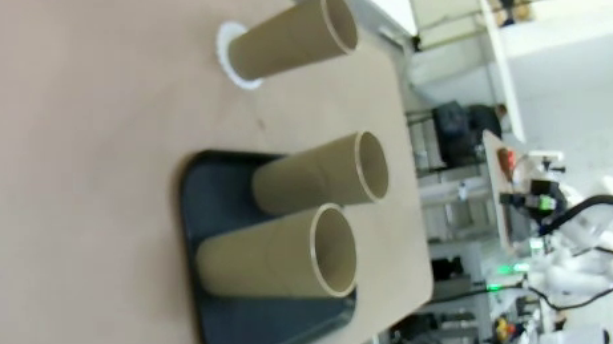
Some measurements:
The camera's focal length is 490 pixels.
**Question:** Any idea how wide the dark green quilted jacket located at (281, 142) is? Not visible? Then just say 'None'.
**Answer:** None

**Question:** Point to a white lacy coaster, then give the depth in cm. Not visible? Then just say 'None'.
**Answer:** (225, 37), 61 centimeters

